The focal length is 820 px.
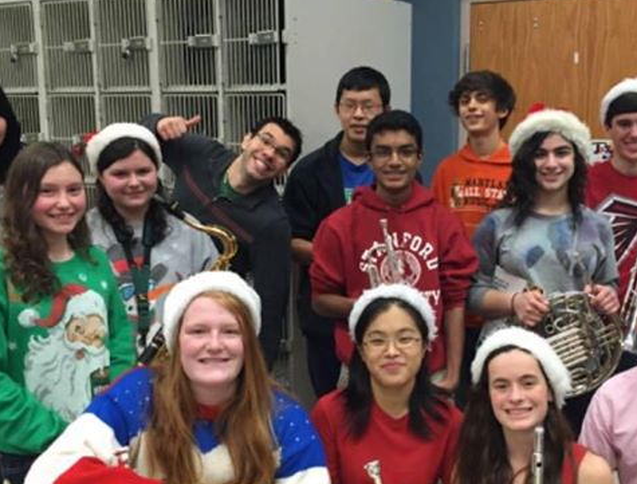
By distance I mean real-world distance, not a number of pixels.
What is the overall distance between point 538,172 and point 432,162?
193 centimetres

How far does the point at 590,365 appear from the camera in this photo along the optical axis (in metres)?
2.29

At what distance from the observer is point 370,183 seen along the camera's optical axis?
2940 millimetres

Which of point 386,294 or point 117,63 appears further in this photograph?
point 117,63

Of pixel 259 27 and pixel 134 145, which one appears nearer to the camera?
pixel 134 145

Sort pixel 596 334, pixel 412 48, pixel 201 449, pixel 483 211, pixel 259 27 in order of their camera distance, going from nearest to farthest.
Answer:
pixel 201 449 < pixel 596 334 < pixel 483 211 < pixel 259 27 < pixel 412 48

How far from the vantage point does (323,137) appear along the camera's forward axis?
3.51 meters

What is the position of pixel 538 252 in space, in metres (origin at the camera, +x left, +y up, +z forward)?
(-0.64, -0.03, 2.35)

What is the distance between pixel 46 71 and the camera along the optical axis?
4036mm

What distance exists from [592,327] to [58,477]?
1453mm

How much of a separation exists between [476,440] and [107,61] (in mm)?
2724

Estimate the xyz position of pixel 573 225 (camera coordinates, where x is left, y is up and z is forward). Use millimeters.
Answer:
(-741, 47, 2354)

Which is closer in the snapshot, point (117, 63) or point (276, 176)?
point (276, 176)

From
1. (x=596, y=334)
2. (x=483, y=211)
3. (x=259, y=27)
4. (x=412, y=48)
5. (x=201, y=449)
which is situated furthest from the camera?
(x=412, y=48)

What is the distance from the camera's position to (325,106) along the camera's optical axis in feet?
11.4

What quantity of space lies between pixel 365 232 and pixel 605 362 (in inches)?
31.6

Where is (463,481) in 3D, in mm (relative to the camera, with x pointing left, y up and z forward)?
(-318, -528, 1773)

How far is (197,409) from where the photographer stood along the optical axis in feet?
5.94

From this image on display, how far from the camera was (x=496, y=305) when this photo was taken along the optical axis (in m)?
2.39

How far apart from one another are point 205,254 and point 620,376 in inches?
48.1

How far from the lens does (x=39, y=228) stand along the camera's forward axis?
204 cm

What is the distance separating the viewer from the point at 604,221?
2.37m

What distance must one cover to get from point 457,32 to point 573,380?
7.85 feet
